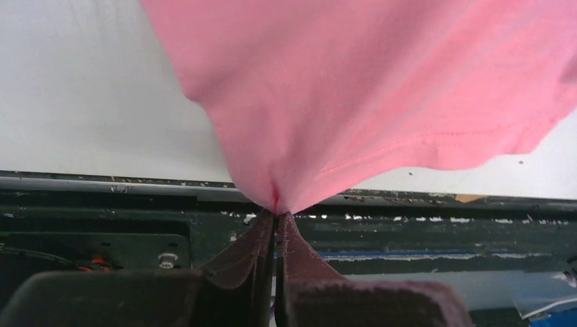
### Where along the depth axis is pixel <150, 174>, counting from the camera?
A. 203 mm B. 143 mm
B

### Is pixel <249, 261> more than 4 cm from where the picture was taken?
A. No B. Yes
B

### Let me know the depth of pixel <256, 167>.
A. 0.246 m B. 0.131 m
B

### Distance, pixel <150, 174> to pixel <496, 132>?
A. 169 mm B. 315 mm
A

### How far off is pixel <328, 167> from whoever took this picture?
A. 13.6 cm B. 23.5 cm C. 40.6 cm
A

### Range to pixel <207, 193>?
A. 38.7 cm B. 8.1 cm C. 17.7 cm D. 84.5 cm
C

